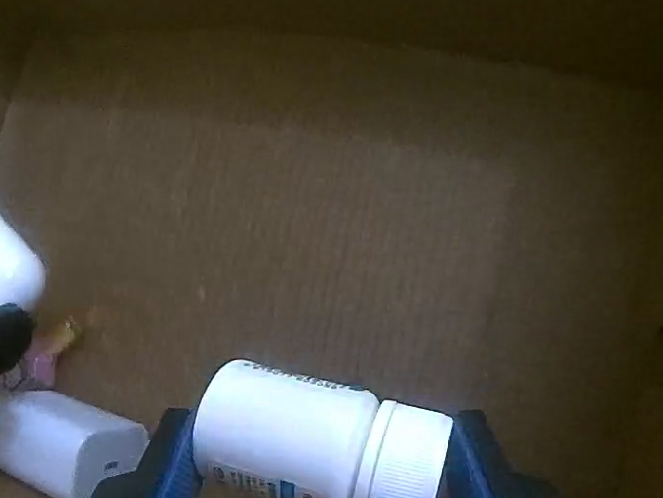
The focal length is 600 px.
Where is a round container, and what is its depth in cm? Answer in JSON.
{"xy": [312, 444], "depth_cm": 10.4}
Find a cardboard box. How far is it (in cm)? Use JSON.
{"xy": [437, 74], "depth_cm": 19.2}
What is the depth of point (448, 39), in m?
0.18
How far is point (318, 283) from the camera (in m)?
0.19
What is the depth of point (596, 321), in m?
0.17
